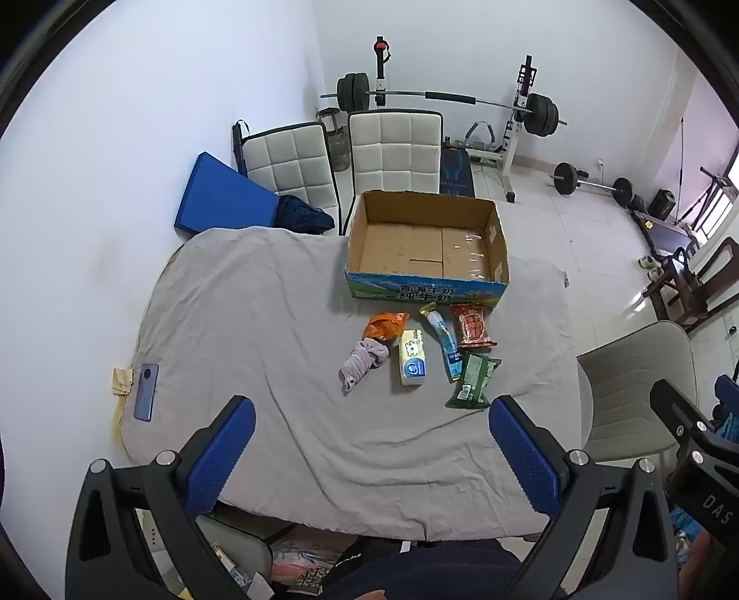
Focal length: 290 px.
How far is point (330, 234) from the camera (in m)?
1.14
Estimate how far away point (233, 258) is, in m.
0.69
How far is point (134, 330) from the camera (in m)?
0.59
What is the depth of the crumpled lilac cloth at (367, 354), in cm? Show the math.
Physical span: about 9.4 cm
Edge pixels: (342, 375), (381, 343)
Span in pixels = sqrt((381 - 342)^2 + (375 - 343)^2) = 50 px
Distance from the camera = focal length * physical span / span in pixels = 290 * 9.4 / 50 = 54.5 cm
